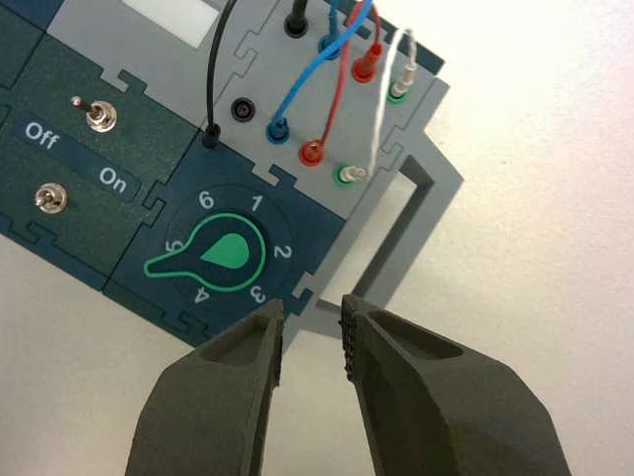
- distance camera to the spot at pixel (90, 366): 318mm.
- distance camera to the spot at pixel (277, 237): 242mm.
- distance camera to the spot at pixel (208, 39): 231mm.
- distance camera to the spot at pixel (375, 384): 112mm.
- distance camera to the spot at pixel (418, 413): 80mm.
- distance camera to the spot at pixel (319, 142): 238mm.
